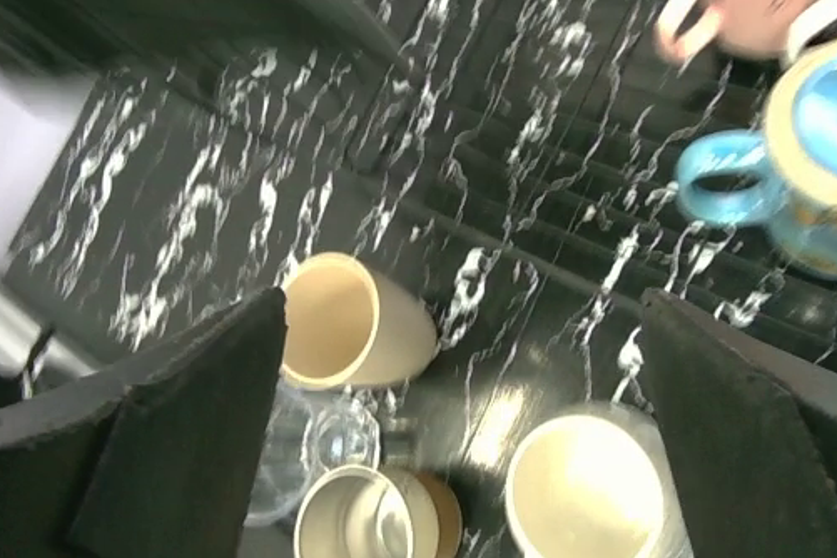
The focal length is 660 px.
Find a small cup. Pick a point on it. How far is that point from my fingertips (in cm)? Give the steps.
Where the fingertips would meet: pixel (456, 303), depth ≈ 14.9 cm
Small cup: pixel (378, 532), depth ≈ 43.0 cm
Ahead = object depth - fingertip depth = 43.0 - 14.9 = 28.1 cm
Right of the fingertips ≈ -5.5 cm
Down from the fingertips ≈ 18.8 cm
Straight-line distance = √(ahead² + right² + down²) = √(28.1² + (-5.5)² + 18.8²) = 34.3 cm
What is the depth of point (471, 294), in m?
0.475
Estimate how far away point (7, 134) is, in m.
0.717
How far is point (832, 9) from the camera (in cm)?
33.6
